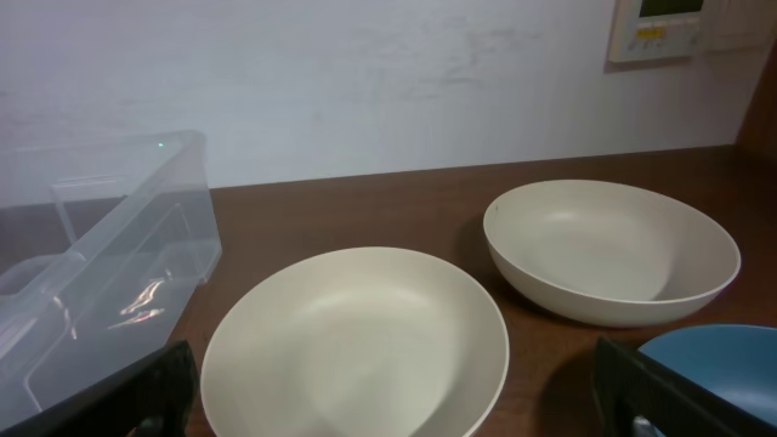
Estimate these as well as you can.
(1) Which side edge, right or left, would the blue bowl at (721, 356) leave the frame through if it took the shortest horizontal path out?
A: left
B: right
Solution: B
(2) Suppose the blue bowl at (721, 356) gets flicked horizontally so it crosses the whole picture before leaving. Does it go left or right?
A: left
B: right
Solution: A
